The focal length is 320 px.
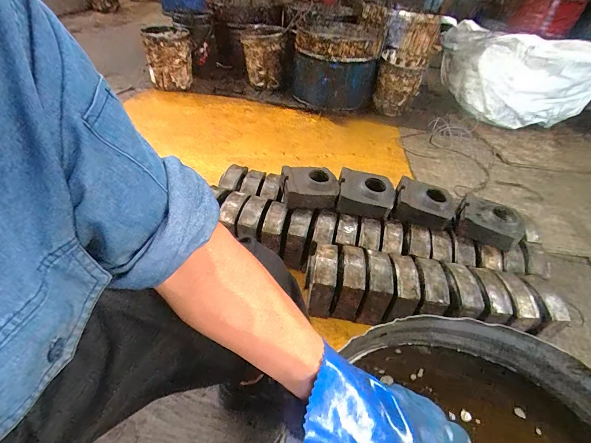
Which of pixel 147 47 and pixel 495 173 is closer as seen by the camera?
pixel 495 173

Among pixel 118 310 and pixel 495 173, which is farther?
pixel 495 173

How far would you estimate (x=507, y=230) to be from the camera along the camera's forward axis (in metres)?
1.004

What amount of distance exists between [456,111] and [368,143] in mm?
1064

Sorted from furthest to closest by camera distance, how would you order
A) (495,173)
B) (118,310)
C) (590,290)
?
(495,173)
(590,290)
(118,310)

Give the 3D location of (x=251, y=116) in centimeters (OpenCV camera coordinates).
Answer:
(-28.1, -66.9, 204.6)

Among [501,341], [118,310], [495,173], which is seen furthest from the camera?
[495,173]

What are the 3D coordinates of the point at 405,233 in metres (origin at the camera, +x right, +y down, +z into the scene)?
(0.360, 0.040, 1.053)

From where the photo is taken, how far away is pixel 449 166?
193.2cm

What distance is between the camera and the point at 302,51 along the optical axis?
7.220 feet

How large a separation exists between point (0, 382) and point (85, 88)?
7.87 inches

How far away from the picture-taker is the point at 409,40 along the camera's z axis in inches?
80.93

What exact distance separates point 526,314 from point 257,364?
88.3 centimetres

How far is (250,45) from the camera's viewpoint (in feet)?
7.705

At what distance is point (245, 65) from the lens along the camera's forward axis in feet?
8.102

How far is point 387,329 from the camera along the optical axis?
0.516 metres

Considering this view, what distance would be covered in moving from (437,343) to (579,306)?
0.924m

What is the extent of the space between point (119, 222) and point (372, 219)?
3.030 ft

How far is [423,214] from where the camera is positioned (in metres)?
1.075

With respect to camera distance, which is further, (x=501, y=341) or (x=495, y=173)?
(x=495, y=173)

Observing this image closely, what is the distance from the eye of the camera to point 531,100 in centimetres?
209.8

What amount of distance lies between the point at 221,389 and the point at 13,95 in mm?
752

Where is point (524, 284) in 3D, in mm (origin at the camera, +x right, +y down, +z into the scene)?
(671, 185, 940)
